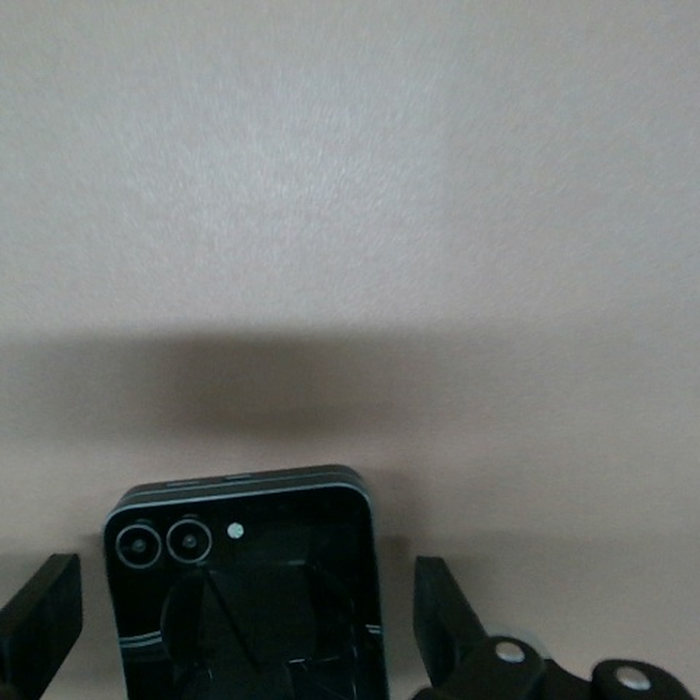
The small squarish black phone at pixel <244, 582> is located 21 millimeters from the end effector's fingertips.
